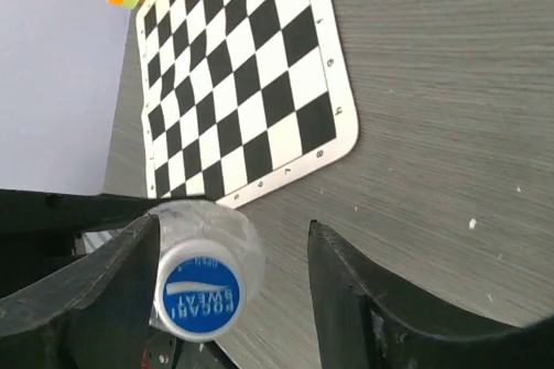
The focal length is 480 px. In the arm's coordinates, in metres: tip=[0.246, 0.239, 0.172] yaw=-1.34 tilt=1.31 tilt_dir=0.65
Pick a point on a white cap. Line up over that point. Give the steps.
White cap: pixel (201, 285)
Going straight down, the gripper lands at: (500, 247)
Gap right in the picture: about -0.009 m
Gap up in the picture: about -0.017 m
Picture right, in the arm's axes = (cos(yaw), sin(yaw)) = (cos(-1.34), sin(-1.34)) = (0.229, -0.973)
Picture up, in the arm's axes = (-sin(yaw), cos(yaw)) = (0.973, 0.229)
Move = gap right * picture right + gap up * picture up = -0.009 * (0.229, -0.973) + (-0.017) * (0.973, 0.229) = (-0.019, 0.005) m
Goal = tip + move = (0.246, 0.239) + (-0.019, 0.005) = (0.227, 0.244) m
Length of the move = sqrt((-0.019)^2 + 0.005^2) = 0.01965 m
Lined up already (within 0.02 m)? 0.01965 < 0.02, so yes
